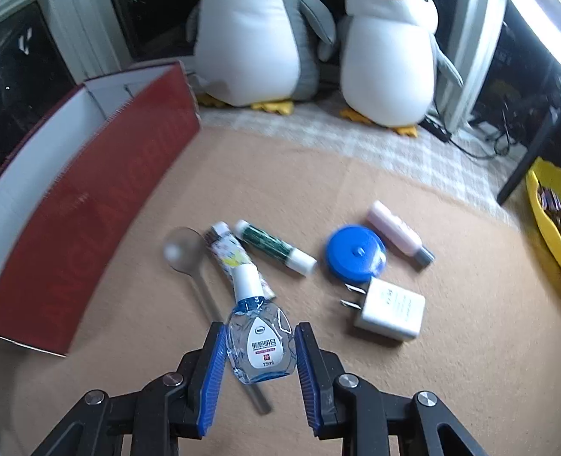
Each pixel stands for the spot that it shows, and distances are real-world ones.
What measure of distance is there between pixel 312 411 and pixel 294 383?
113 mm

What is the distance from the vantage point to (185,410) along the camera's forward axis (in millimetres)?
60

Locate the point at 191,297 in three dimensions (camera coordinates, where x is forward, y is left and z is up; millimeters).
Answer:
(202, 72, -56)

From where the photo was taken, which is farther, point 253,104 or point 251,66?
point 253,104

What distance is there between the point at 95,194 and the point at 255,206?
0.148m

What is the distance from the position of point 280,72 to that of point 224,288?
0.264 meters

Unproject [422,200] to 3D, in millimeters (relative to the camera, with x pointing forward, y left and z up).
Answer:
(252, -151, 32)

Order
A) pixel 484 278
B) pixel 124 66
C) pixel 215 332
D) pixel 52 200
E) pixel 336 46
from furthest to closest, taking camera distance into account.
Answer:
pixel 124 66 > pixel 336 46 > pixel 484 278 > pixel 52 200 > pixel 215 332

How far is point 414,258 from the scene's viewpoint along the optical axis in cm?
21.7

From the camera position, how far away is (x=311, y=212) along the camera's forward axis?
245 millimetres

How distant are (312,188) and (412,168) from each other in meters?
0.131

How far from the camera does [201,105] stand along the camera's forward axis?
36.2 cm

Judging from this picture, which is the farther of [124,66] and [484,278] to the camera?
[124,66]

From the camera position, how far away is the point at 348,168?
0.903ft

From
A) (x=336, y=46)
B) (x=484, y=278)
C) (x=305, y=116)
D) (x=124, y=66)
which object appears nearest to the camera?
(x=484, y=278)

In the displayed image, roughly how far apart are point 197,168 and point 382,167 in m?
0.208

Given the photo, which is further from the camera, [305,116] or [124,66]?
[124,66]

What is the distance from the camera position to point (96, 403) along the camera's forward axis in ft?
0.167

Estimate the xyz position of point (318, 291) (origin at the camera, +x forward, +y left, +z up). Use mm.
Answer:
(204, -31, -50)

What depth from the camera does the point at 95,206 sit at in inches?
7.41

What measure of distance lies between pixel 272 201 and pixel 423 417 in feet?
0.721

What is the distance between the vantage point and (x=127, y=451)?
12.7 cm

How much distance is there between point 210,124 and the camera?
33.1 cm
